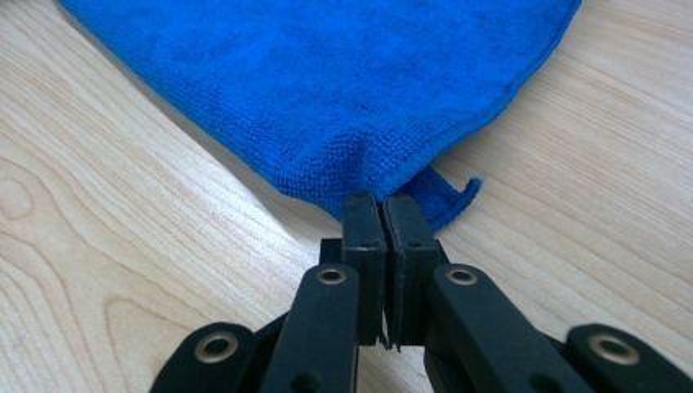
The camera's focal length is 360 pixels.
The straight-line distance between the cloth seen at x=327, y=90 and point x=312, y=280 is 113 mm.
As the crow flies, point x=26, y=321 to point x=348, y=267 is 115 mm.
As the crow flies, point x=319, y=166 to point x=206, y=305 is 59 mm.
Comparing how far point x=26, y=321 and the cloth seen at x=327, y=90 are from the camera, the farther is the cloth seen at x=327, y=90.
